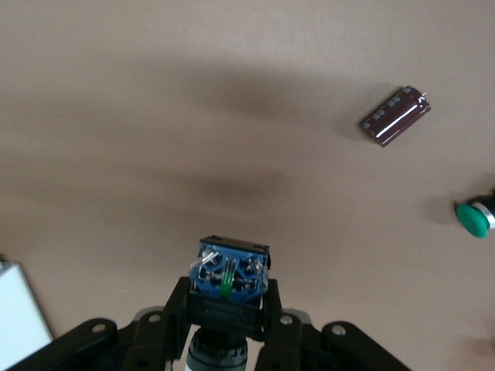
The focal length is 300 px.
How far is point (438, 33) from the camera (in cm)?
25.8
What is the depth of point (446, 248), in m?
0.341
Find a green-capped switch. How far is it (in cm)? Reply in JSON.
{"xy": [473, 219], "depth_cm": 29.8}
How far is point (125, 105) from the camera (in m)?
0.299
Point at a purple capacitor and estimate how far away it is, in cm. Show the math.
Location: (394, 116)
Opposite edges: (384, 101), (406, 129)
Apparent size = sqrt((406 - 384)^2 + (129 - 101)^2) = 36 px
Real size ≈ 3.2 cm
Depth = focal length * real size / apparent size = 300 * 3.2 / 36 = 26.7 cm
